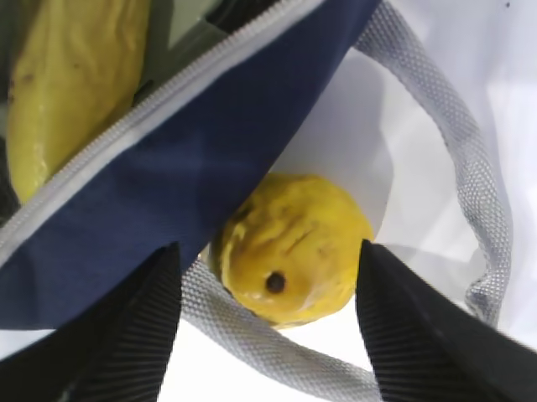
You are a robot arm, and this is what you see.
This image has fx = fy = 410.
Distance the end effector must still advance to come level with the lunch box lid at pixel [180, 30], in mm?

~72 millimeters

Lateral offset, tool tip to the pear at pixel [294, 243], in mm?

Right: 10 millimeters

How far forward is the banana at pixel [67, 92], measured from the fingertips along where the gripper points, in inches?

~1.3 inches

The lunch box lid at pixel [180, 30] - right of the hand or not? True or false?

False

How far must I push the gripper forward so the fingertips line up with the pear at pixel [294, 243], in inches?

~0.8 inches

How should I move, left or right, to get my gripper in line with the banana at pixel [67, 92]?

Left

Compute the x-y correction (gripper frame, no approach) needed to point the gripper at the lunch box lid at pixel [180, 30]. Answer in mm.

Left: 31 millimeters and up: 62 millimeters

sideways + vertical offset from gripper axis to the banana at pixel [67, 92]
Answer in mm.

Left: 62 millimeters and up: 46 millimeters

